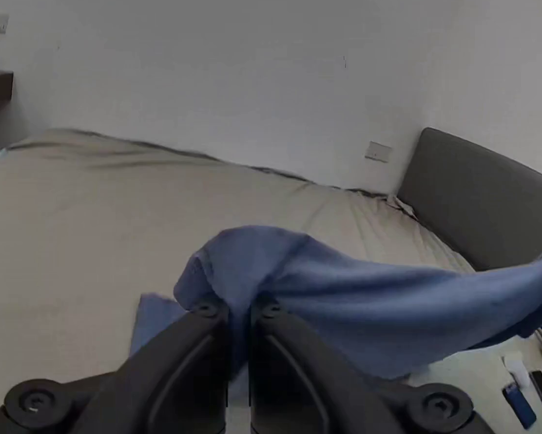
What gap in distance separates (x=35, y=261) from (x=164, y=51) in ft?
3.298

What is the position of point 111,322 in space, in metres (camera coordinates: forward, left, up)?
(0.392, 0.255, -0.185)

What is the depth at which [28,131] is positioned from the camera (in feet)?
3.214

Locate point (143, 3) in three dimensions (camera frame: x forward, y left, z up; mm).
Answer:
(852, 537, 907)

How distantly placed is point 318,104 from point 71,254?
1.221m

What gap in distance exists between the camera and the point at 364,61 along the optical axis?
121.6cm

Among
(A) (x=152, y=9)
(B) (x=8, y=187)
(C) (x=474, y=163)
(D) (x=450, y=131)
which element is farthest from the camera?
(D) (x=450, y=131)

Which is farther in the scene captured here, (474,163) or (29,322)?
(474,163)

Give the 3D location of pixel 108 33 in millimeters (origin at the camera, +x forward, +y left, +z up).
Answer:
(880, 701, 784)

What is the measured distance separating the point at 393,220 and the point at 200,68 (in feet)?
3.834

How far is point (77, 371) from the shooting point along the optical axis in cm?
29.2

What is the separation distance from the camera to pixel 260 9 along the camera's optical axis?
991 mm

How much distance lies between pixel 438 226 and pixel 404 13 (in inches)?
45.18

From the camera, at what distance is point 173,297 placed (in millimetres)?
496

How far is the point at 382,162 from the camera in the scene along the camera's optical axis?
154.0 cm

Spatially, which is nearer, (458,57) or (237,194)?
(237,194)

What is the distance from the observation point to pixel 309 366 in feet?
0.227

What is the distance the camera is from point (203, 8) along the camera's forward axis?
36.64 inches

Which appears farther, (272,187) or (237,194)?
(272,187)

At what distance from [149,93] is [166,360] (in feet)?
4.168

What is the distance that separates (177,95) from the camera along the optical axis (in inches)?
43.61

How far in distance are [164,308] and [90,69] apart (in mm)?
1127

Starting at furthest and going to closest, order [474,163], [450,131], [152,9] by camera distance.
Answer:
[450,131], [474,163], [152,9]
